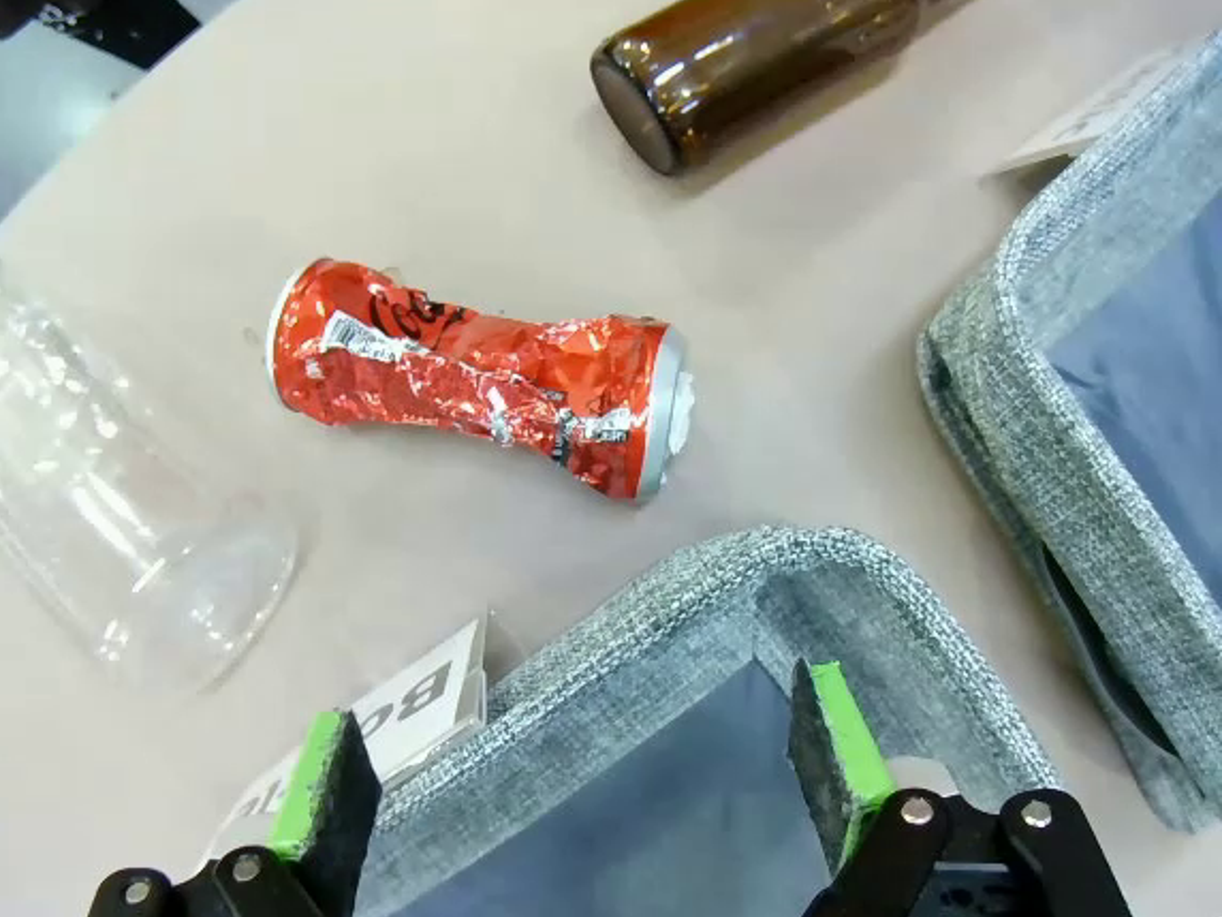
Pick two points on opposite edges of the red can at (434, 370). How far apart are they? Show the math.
Physical size: about 12.6 cm
Edges: (267, 339), (687, 418)
Apparent size = sqrt((687 - 267)^2 + (418 - 339)^2) = 427 px
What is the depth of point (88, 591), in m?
0.28
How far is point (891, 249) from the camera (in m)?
0.24
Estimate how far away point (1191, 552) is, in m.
0.21
